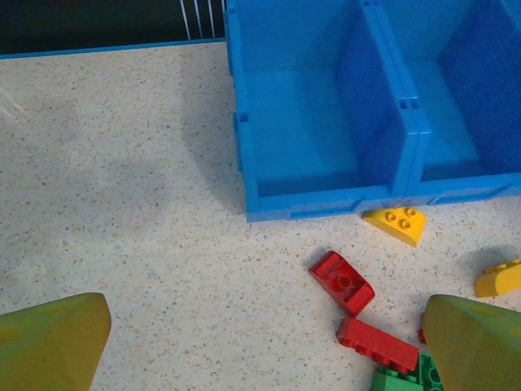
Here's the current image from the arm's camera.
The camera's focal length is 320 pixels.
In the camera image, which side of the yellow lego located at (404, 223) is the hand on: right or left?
left
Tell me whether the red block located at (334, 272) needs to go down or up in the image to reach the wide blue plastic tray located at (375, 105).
up
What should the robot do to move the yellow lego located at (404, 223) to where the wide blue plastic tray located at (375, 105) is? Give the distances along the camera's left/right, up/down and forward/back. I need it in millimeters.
left 32 mm, up 122 mm and back 6 mm
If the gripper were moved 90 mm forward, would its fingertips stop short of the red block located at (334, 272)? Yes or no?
yes
